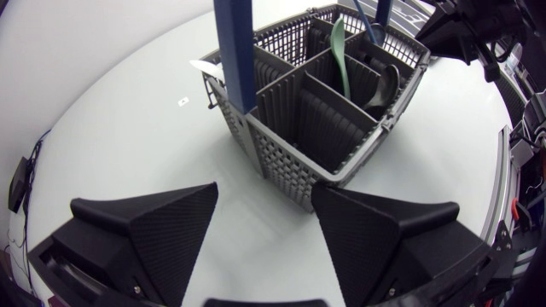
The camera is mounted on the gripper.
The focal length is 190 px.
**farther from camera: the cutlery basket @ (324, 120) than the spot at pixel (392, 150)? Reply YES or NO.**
NO

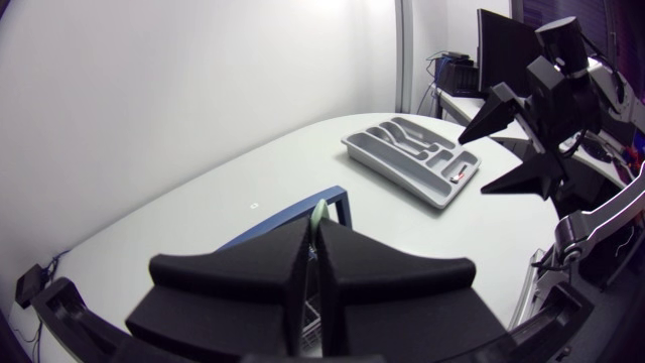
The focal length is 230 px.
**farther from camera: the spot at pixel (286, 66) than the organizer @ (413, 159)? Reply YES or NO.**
YES

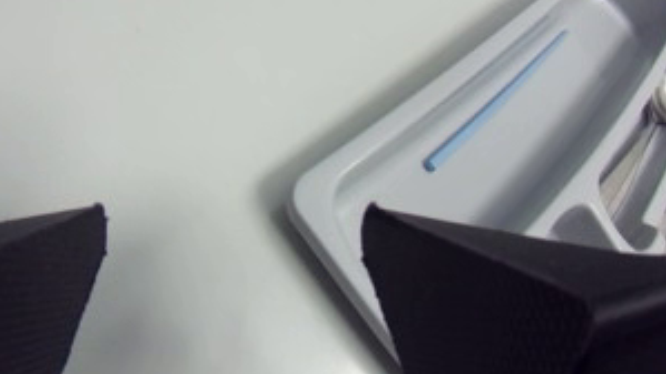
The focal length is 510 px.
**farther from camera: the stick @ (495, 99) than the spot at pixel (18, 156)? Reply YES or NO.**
YES

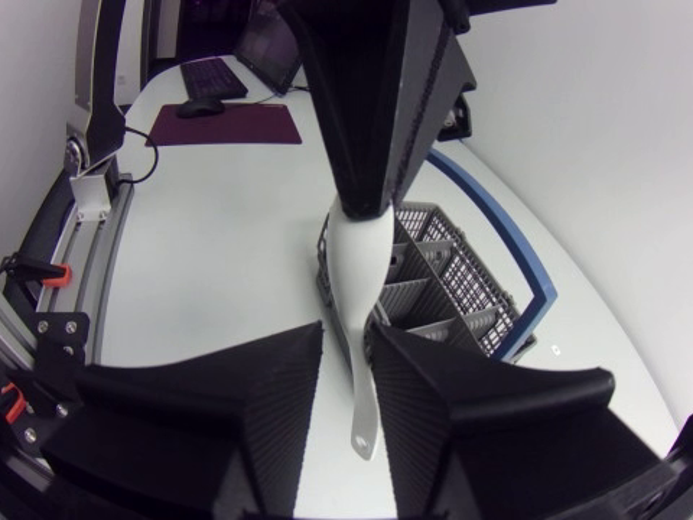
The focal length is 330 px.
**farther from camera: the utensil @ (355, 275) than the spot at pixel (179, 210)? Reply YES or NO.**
NO

